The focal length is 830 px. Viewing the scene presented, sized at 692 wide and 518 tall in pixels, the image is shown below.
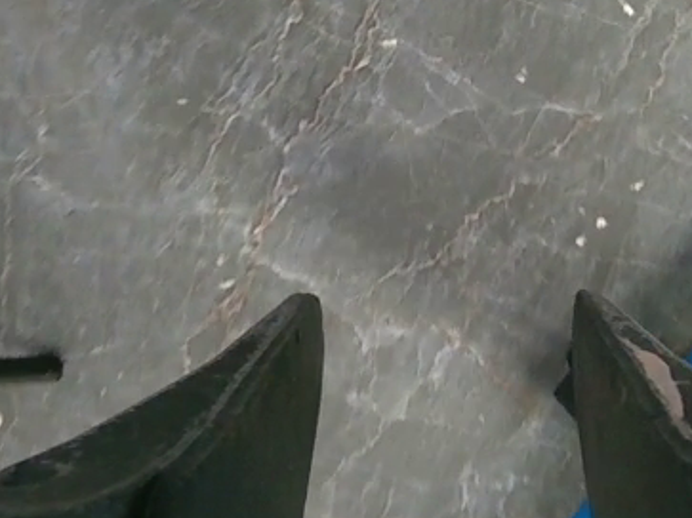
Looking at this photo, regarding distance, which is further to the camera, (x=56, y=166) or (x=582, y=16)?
(x=56, y=166)

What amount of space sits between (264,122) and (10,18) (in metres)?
0.066

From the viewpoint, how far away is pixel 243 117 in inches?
8.35

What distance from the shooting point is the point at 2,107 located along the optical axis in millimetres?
219

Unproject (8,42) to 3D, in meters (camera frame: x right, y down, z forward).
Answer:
(-0.082, -0.054, 0.212)

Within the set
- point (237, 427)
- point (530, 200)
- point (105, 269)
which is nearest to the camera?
point (237, 427)

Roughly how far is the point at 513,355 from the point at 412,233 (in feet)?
0.152

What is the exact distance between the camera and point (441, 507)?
25.3cm

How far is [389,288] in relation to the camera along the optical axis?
226 mm

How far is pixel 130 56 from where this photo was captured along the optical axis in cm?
20.9

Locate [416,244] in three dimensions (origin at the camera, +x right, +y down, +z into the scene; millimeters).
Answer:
(19, -4, 220)

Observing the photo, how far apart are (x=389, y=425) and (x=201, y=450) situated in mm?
164

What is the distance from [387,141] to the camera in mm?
210

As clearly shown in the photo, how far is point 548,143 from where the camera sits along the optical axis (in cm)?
20.5

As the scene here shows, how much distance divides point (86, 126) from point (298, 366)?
0.123 metres

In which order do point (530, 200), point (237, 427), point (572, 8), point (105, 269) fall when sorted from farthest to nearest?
1. point (105, 269)
2. point (530, 200)
3. point (572, 8)
4. point (237, 427)

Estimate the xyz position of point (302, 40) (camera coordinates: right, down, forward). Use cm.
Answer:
(-1.0, -5.4, 20.3)

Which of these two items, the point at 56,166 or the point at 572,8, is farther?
the point at 56,166

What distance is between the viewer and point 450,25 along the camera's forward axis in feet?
0.645

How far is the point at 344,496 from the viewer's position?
0.255 m

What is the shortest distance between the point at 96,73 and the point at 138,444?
147mm

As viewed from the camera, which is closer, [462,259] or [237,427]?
[237,427]
